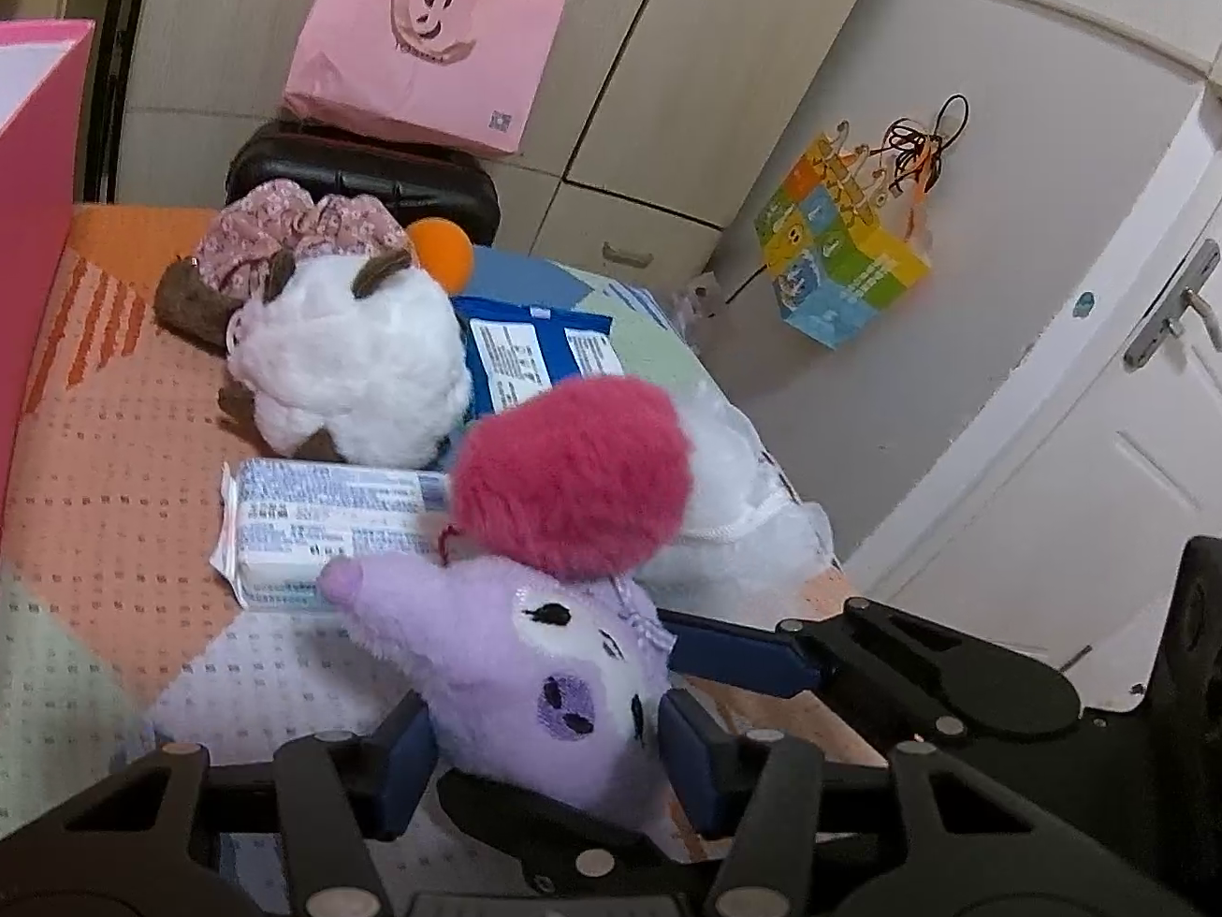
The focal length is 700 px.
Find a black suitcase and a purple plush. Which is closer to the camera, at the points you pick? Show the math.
Black suitcase: at (418, 181), depth ≈ 77.6 cm
Purple plush: at (537, 675), depth ≈ 14.2 cm
Compare the depths: 14.2 < 77.6
Closer to the camera: purple plush
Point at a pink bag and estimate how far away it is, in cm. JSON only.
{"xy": [439, 54], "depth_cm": 71.0}
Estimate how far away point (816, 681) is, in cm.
18.1
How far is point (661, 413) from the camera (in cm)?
16.3
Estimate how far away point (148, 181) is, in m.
0.817
